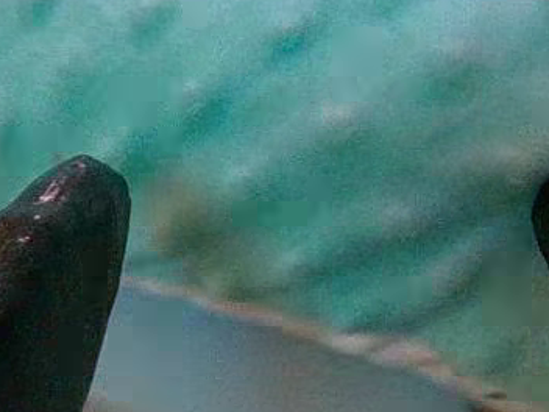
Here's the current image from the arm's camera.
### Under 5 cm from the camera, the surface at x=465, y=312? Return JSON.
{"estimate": false}

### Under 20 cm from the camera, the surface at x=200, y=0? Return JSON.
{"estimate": true}

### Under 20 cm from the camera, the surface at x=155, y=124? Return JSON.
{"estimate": true}

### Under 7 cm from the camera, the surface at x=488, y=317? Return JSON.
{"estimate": false}

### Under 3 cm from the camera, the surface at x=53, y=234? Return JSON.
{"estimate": false}

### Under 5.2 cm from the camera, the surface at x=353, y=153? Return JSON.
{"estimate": false}

